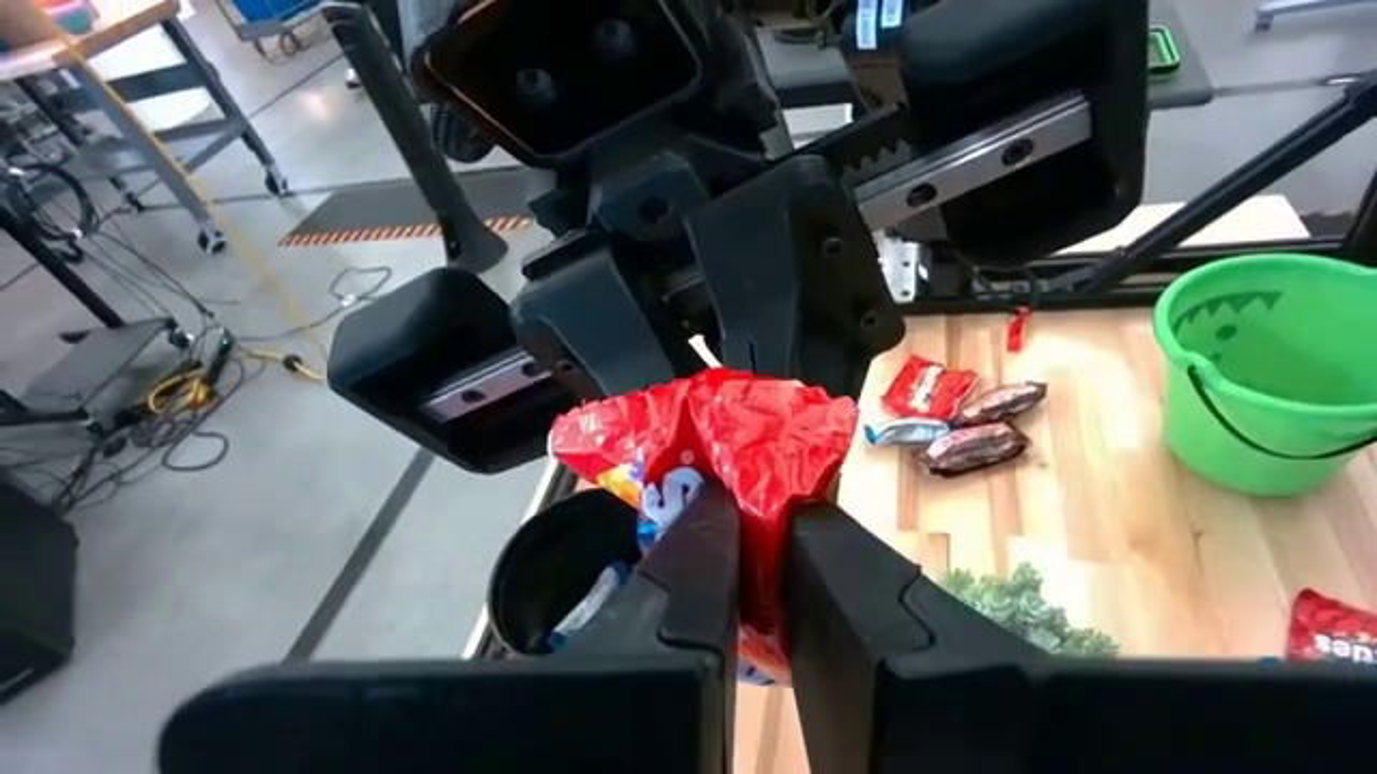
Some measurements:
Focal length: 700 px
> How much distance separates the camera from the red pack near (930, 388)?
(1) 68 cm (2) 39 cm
1
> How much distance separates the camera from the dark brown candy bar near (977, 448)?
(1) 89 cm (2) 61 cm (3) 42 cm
2
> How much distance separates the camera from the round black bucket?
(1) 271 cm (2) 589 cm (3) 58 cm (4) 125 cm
3
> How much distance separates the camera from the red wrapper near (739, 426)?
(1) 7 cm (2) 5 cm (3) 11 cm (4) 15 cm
3
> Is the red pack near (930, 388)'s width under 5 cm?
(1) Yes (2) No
2
